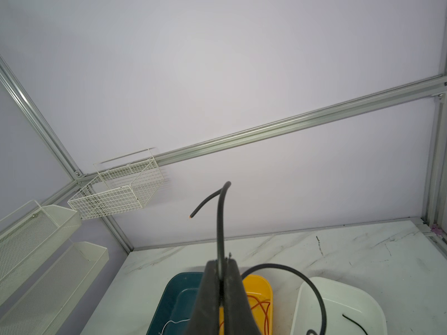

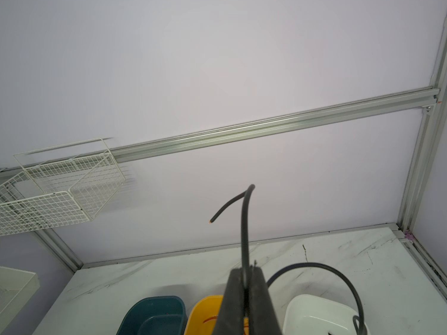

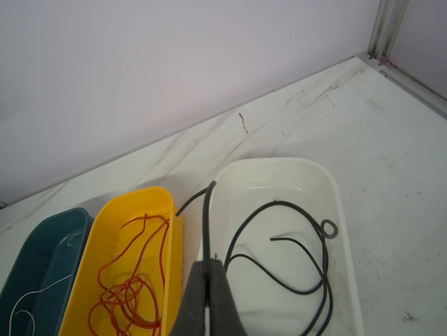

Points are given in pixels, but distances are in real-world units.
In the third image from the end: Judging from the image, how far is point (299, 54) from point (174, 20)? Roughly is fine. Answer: I'd say 0.32 m.
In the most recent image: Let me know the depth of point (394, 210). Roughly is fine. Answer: Close to 0.27 m.
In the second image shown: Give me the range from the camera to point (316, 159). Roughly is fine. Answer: About 0.53 m.
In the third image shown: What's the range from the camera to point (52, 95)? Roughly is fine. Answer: It's roughly 0.37 m from the lens.
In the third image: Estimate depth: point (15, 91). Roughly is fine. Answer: I'd estimate 0.35 m.
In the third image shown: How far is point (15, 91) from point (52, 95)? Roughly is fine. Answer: They're about 0.07 m apart.
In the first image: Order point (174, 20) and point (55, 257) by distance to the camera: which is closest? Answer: Point (174, 20) is the nearer one.
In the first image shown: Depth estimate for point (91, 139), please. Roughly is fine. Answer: 0.68 m or so.
